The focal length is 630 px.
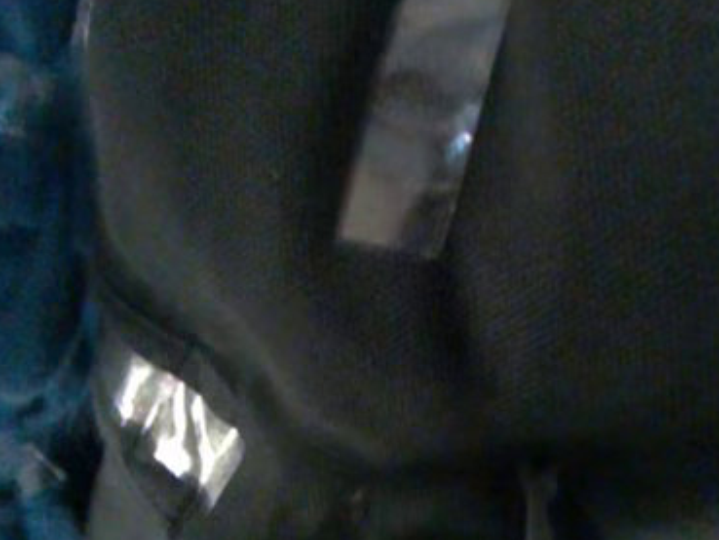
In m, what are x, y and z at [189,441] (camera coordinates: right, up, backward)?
(-0.028, -0.029, -0.109)

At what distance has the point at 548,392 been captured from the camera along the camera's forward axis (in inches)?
3.44

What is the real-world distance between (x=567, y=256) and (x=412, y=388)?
29 mm

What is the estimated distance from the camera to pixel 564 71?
79mm

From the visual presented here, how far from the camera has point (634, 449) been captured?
86 mm

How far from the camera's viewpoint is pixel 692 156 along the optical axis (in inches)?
2.99

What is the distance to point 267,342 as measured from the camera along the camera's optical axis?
3.87 inches

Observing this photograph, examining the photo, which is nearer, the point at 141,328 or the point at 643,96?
the point at 643,96

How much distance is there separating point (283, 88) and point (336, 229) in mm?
21

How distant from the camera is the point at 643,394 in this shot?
84 mm

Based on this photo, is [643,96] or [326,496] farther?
[326,496]

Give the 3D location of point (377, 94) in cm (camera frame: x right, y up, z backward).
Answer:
(0.3, 2.4, -8.7)

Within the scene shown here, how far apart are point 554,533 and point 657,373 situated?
0.092ft

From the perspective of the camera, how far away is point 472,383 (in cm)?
9.0

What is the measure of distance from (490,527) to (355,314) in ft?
0.13

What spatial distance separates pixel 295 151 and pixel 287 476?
0.170 feet

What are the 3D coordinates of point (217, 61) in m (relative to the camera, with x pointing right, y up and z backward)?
(-0.020, 0.029, -0.091)

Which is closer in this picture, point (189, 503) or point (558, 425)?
point (558, 425)

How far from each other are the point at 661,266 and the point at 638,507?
3.6cm

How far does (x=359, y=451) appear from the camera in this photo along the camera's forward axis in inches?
3.82

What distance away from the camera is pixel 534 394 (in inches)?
3.46
